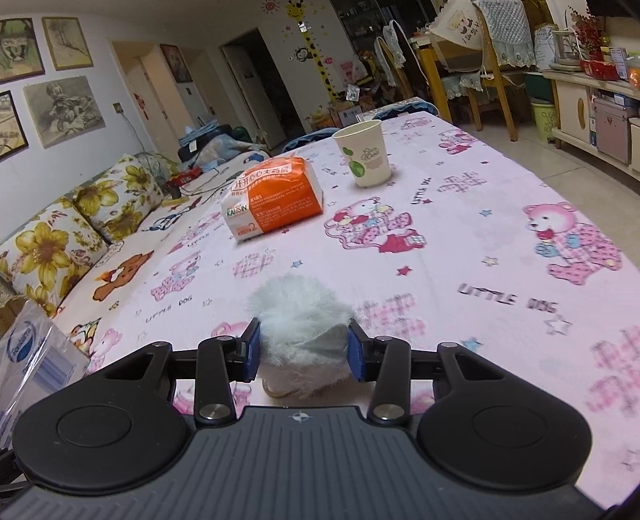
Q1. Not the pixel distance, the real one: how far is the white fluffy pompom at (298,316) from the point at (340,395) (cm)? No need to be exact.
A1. 5 centimeters

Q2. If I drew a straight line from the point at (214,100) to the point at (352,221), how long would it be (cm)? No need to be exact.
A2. 348 centimeters

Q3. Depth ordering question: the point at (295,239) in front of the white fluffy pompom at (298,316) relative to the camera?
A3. no

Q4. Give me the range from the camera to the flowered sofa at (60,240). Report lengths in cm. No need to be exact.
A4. 77 centimeters

